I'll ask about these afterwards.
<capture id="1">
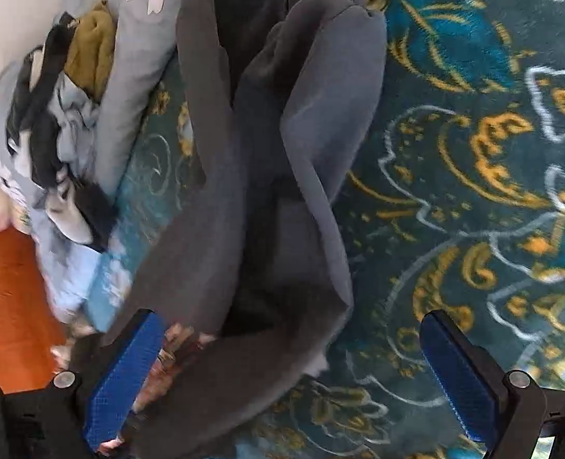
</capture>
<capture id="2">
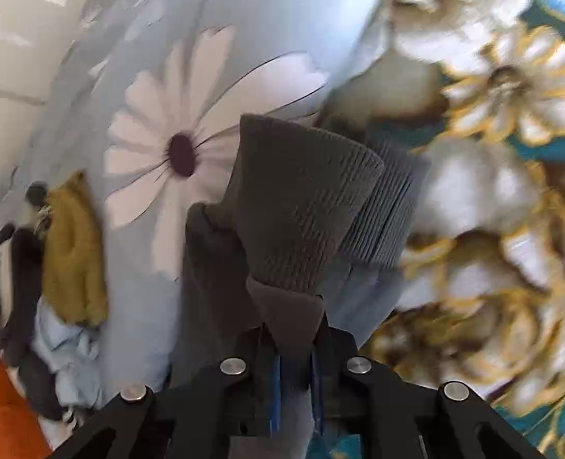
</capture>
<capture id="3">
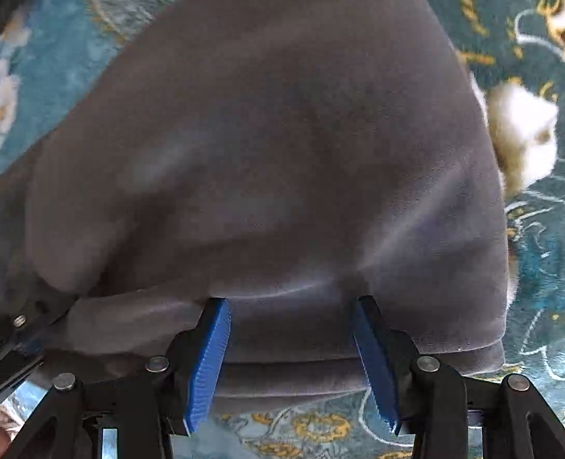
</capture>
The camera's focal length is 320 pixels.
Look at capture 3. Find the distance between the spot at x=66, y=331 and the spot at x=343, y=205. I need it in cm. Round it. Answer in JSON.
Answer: {"answer_cm": 16}
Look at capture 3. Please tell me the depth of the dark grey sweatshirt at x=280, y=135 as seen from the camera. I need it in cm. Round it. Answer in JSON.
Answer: {"answer_cm": 10}
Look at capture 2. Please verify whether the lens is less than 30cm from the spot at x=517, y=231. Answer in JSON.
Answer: {"answer": true}
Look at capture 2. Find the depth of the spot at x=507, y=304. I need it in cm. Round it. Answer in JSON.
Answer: {"answer_cm": 13}
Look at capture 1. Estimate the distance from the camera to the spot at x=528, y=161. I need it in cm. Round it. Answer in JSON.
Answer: {"answer_cm": 14}
